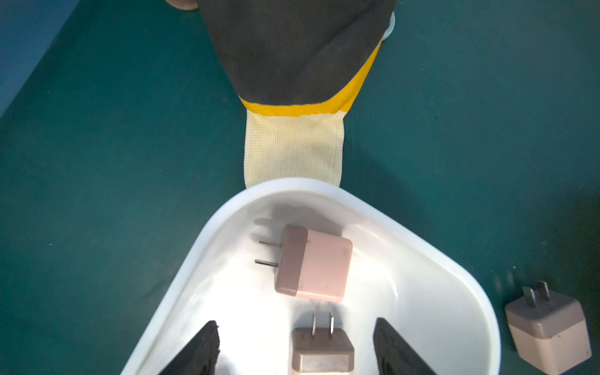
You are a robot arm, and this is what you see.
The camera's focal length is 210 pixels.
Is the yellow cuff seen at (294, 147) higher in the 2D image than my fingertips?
Yes.

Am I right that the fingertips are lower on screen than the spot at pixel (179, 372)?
No.

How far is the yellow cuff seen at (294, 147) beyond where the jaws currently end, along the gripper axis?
88 millimeters.

